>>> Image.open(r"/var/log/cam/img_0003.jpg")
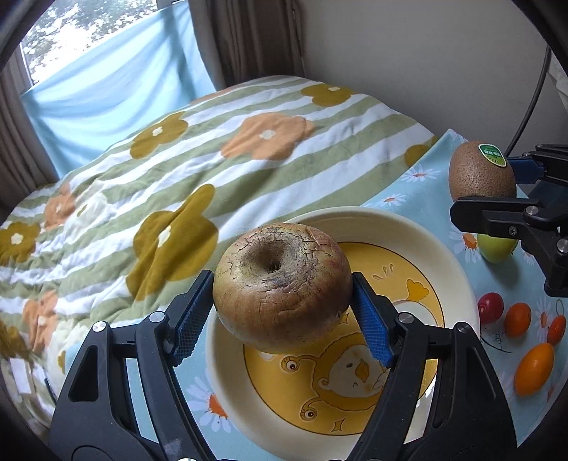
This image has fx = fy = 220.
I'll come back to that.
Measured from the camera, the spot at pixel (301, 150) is fifty-seven centimetres away.
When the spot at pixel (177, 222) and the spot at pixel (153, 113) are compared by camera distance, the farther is the spot at pixel (153, 113).
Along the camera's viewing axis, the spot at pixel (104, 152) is seventy centimetres out.
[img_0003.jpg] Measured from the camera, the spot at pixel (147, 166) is sixty-two centimetres away.
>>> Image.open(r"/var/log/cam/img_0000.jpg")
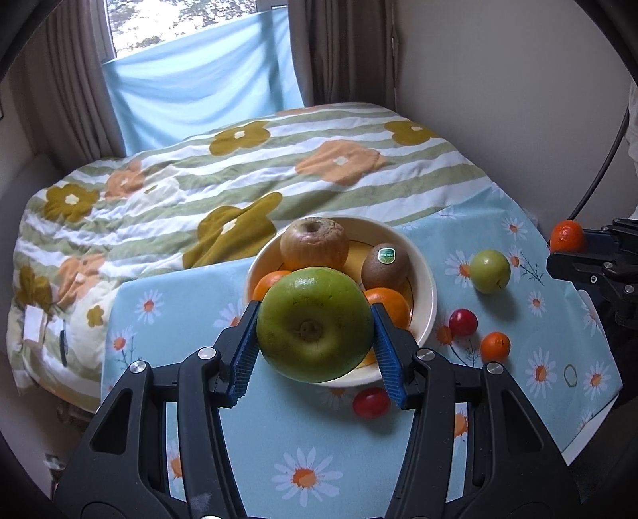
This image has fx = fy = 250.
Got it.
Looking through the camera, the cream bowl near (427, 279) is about twenty-four centimetres away.
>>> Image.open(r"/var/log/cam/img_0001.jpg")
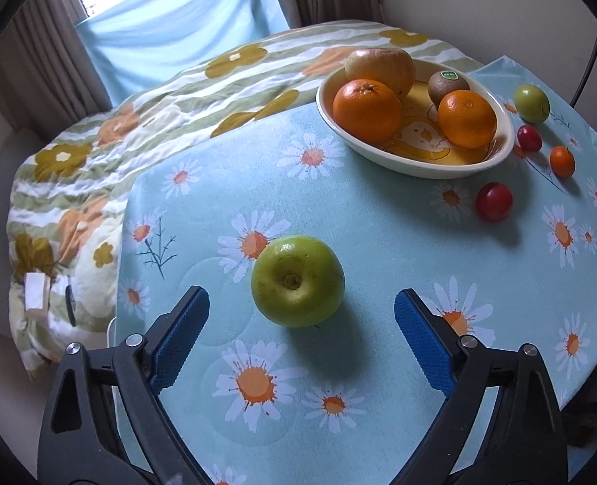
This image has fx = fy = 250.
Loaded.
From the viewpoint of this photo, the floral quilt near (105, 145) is seventy-two centimetres away.
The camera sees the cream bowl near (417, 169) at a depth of sixteen centimetres.
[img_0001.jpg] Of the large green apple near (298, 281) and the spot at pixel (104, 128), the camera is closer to the large green apple near (298, 281).
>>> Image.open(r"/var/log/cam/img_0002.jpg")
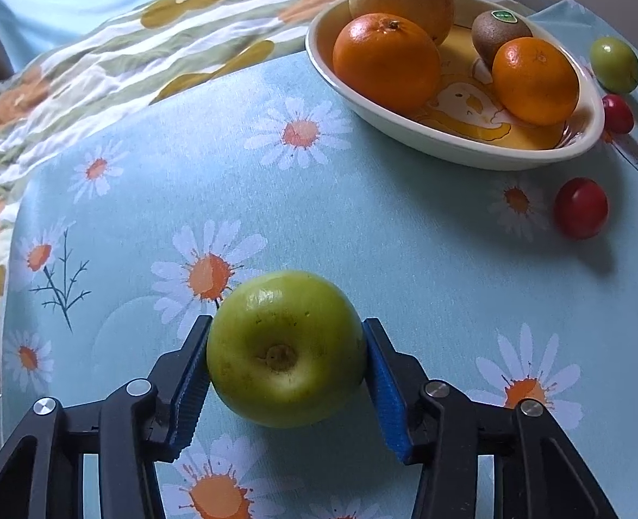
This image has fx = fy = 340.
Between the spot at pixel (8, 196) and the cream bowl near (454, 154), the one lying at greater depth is the spot at pixel (8, 196).
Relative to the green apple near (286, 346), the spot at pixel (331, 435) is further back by three centimetres.
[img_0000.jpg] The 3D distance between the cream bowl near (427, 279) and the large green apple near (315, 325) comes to nineteen centimetres.
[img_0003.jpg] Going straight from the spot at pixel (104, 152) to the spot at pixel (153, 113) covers forty-four centimetres.
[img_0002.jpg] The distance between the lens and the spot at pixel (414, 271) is fourteen centimetres.
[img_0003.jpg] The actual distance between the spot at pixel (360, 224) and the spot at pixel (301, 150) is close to forty-three centimetres.
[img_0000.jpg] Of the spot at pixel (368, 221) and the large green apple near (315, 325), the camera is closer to the large green apple near (315, 325).
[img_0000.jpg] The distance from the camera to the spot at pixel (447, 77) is eighty centimetres.
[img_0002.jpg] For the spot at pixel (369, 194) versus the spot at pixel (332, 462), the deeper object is the spot at pixel (369, 194).
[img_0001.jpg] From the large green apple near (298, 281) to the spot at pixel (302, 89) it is fifty-nine centimetres.
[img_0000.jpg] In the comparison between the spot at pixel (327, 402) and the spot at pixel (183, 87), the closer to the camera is the spot at pixel (327, 402).
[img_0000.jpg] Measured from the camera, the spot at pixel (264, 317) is nine centimetres away.
